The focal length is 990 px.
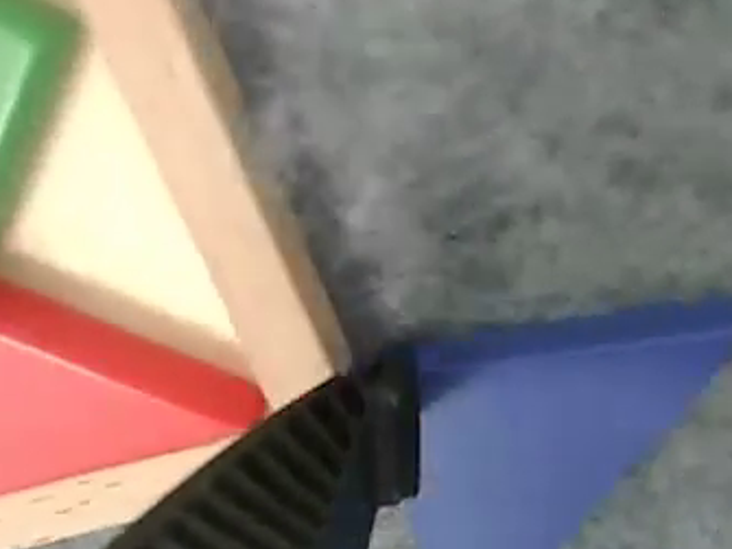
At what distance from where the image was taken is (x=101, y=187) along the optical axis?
132 mm

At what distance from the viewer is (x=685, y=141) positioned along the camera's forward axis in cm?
12.1

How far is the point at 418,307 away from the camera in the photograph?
0.452 ft

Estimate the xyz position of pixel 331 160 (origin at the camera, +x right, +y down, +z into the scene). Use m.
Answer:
(-0.005, -0.015, 0.129)

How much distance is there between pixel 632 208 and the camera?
0.414 ft

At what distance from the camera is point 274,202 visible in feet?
0.42

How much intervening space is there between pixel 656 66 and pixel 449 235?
0.114 feet

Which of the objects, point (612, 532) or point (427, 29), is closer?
point (427, 29)

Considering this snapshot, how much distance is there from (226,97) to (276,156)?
0.01m

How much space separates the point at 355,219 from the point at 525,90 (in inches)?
1.13

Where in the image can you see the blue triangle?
[540,440]

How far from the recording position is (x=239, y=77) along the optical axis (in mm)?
125

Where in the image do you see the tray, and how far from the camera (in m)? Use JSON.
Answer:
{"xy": [158, 22], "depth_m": 0.113}

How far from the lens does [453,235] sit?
13.2cm

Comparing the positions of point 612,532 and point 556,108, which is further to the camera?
point 612,532

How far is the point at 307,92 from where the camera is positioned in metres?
0.12

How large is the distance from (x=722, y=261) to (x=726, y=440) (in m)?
0.03

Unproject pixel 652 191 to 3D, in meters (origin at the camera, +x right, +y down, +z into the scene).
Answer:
(0.037, -0.011, 0.125)

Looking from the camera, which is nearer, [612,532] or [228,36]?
[228,36]
